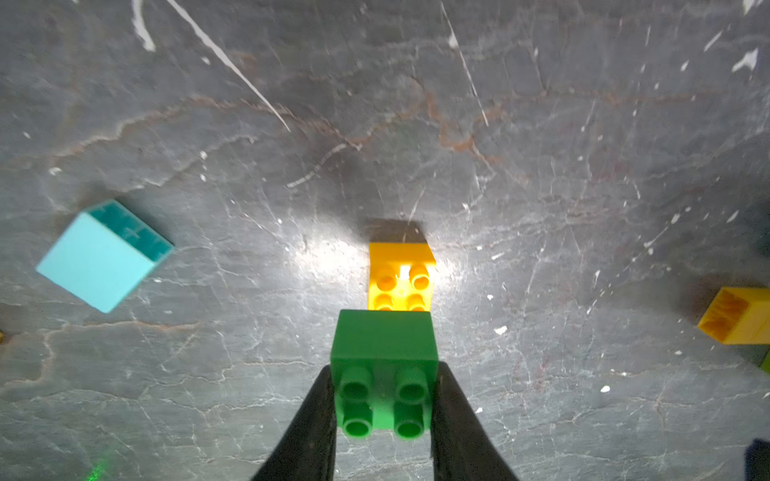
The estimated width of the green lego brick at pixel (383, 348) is 3.0 cm.
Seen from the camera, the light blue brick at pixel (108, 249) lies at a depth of 11.5 cm.
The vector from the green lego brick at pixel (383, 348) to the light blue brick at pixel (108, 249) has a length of 12.6 cm.
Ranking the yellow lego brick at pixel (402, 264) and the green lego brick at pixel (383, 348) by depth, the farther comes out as the yellow lego brick.
